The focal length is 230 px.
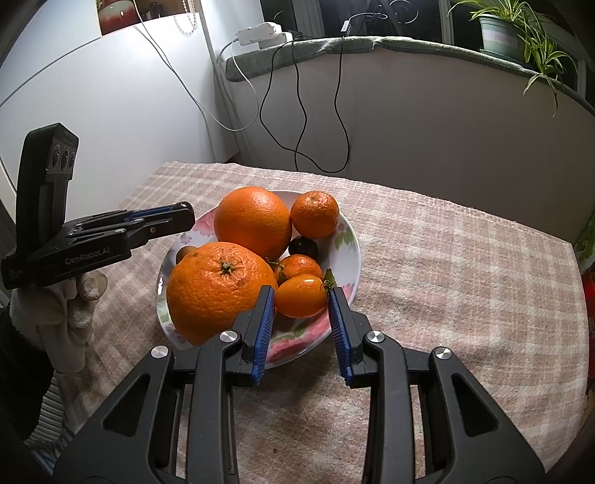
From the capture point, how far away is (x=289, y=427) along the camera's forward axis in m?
0.111

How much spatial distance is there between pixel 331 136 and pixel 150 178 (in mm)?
451

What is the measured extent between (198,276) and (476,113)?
0.549 m

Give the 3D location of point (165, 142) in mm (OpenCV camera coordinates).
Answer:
(-346, -240, 487)

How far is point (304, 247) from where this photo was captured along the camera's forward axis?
0.188 metres

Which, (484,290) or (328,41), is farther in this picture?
(328,41)

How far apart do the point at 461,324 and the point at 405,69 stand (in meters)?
0.465

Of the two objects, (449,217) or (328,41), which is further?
(328,41)

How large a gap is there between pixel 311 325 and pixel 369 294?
0.200 ft

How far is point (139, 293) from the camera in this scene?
0.212 metres

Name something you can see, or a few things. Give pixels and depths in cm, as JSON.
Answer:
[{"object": "small orange fruit", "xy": [301, 296], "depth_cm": 11.3}]

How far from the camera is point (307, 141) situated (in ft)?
1.877

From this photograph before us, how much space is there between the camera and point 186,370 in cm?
6.2

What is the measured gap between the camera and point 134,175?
1.423 ft

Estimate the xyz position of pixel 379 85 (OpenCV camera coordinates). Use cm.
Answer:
(17.2, -32.1, 39.2)

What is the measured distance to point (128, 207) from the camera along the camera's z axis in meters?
0.368

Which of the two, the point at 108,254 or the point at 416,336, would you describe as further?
the point at 416,336

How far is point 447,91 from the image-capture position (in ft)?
1.068
